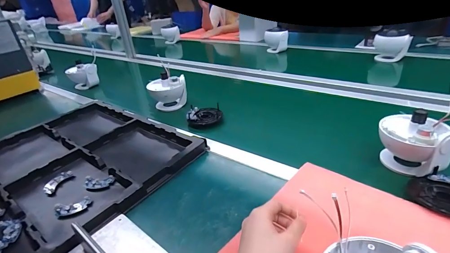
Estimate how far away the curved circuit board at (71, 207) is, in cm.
49.0
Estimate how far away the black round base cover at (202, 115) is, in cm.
75.4
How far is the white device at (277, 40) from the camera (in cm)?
133.9
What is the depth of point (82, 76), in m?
1.04
